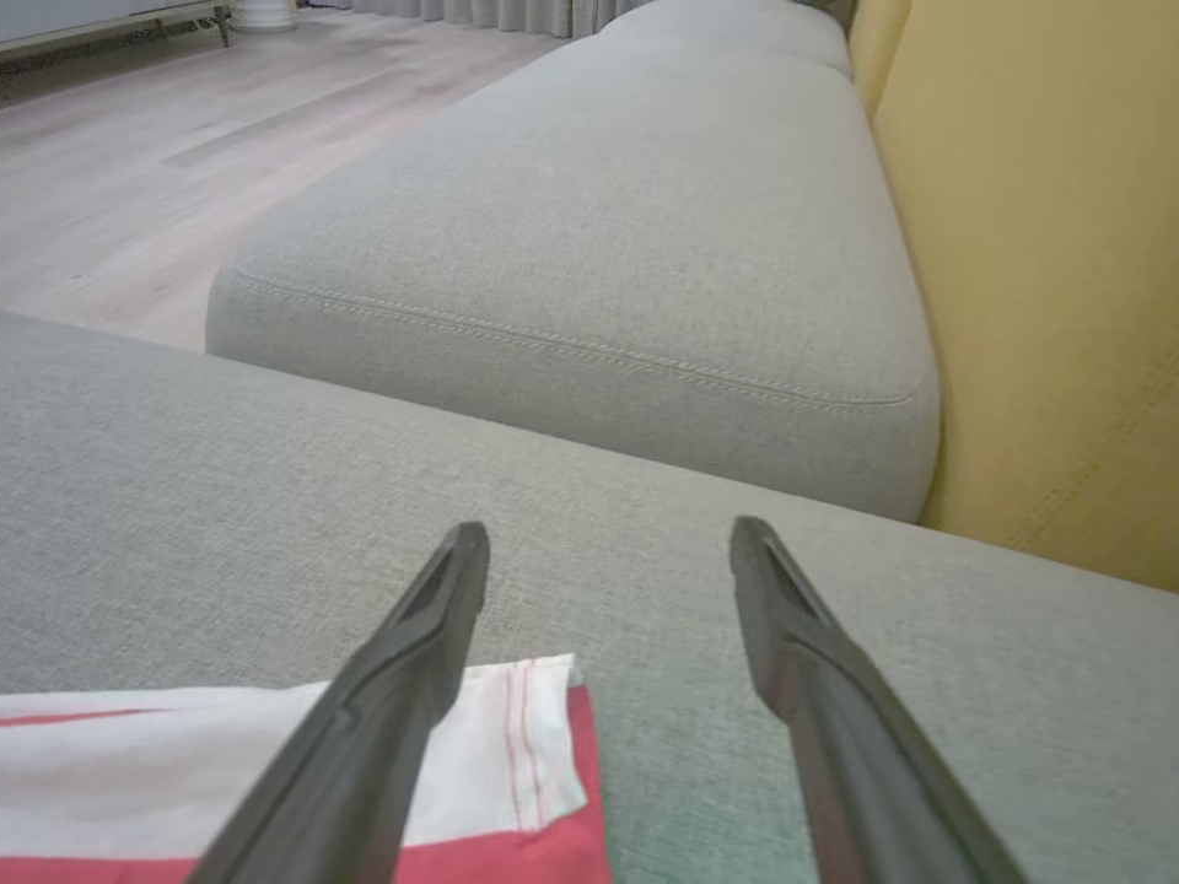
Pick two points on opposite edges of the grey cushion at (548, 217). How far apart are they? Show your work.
True span ≈ 49.4 cm
Endpoints: (345, 168), (920, 307)
Span in the image = √((920 − 345)² + (307 − 168)²) = 592 px
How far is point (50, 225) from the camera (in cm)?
118.0
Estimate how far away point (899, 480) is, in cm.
40.4
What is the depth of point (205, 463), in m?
0.24
